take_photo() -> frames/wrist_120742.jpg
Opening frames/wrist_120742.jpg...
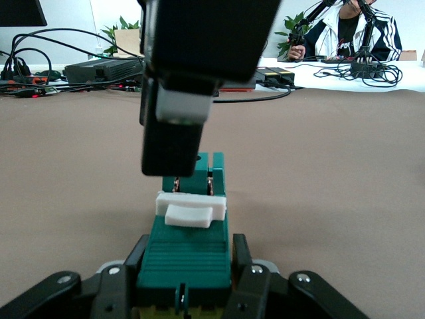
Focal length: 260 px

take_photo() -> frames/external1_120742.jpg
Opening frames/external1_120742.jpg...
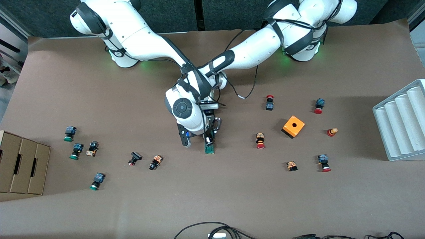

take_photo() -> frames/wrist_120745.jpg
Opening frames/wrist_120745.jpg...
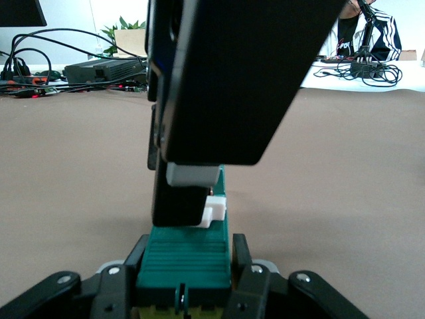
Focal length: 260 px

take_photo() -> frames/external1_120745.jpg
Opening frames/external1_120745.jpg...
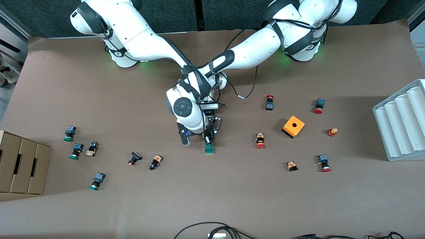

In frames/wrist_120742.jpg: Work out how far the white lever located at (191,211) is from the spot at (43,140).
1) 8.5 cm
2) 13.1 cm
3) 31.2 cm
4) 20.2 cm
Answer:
3) 31.2 cm
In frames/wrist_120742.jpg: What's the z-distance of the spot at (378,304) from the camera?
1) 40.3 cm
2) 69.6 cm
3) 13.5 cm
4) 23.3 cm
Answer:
3) 13.5 cm
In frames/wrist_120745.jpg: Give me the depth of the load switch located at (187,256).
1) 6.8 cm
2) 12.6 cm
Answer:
2) 12.6 cm
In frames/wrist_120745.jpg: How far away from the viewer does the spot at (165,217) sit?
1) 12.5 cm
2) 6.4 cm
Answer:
1) 12.5 cm
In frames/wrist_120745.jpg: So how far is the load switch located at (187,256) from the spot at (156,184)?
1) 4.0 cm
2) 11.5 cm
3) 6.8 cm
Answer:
1) 4.0 cm
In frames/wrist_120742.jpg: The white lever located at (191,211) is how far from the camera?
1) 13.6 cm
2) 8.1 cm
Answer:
1) 13.6 cm
